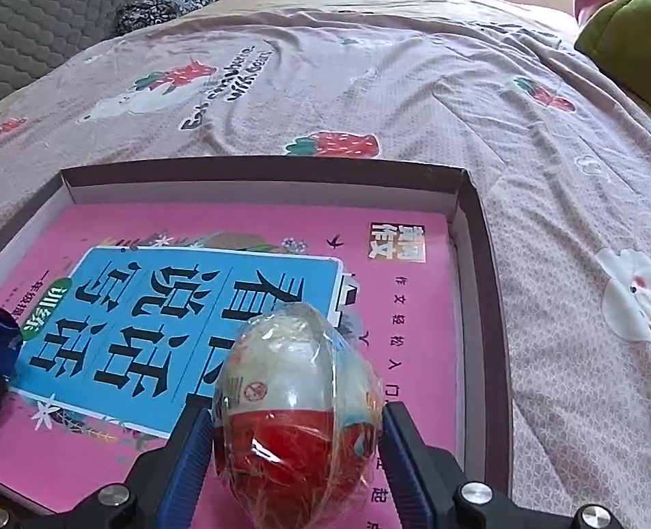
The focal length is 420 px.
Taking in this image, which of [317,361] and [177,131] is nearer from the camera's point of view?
[317,361]

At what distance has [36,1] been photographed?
71.7 cm

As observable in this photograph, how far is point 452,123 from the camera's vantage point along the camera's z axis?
35.2 cm

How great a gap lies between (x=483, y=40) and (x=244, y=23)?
432 millimetres

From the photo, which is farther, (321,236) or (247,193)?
(247,193)

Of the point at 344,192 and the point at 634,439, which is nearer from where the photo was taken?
the point at 634,439

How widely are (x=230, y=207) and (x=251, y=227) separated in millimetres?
28

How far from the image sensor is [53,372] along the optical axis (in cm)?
17.4

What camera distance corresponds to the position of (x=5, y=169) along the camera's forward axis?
1.182 ft

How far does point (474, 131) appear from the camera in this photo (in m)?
0.342

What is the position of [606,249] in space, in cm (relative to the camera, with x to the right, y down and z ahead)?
(17.9, -1.4, 22.5)

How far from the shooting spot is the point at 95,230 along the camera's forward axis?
0.265m

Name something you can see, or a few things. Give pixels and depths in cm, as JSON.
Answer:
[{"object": "toy egg", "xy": [298, 428], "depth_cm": 9.6}]

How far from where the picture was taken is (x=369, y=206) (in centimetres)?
25.7

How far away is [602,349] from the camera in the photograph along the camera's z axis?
0.173m

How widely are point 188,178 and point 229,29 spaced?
1.817 ft

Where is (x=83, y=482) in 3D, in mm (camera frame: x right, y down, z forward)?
(-97, 87, 132)

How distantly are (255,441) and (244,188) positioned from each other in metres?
0.200
